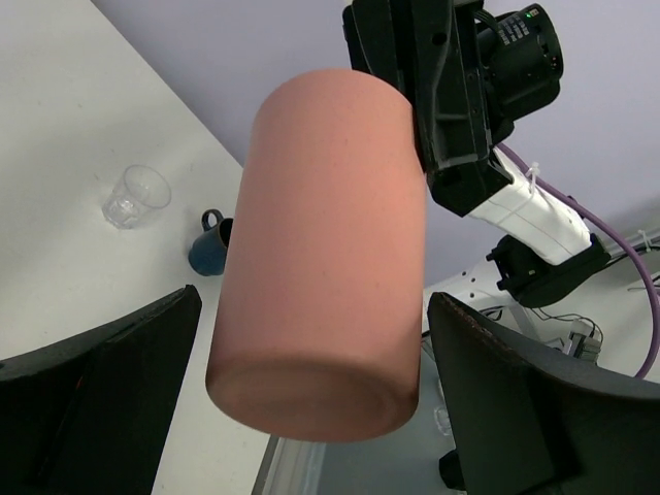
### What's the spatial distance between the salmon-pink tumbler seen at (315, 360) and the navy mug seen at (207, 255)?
approx. 0.485 meters

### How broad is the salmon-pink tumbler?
approx. 0.065 meters

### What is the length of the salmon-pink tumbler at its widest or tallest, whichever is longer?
approx. 0.137 meters

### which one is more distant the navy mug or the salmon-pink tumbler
the navy mug

